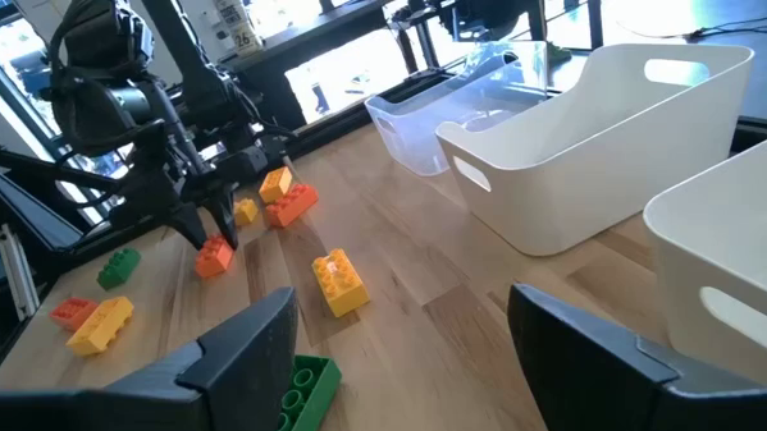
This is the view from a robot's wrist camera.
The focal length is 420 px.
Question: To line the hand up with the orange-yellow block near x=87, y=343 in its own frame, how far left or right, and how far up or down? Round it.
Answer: 12 inches to the left / 8 inches down

